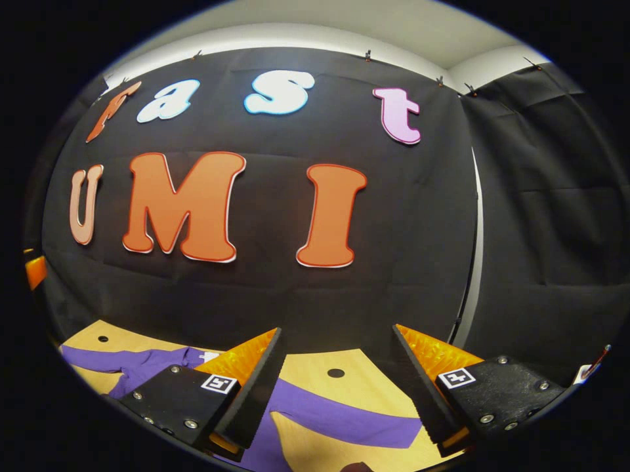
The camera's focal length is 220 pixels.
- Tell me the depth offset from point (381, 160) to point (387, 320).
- 10.0 centimetres
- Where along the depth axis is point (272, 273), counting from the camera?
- 52.7 centimetres
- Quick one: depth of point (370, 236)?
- 56.6 centimetres
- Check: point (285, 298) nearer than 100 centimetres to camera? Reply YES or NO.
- YES
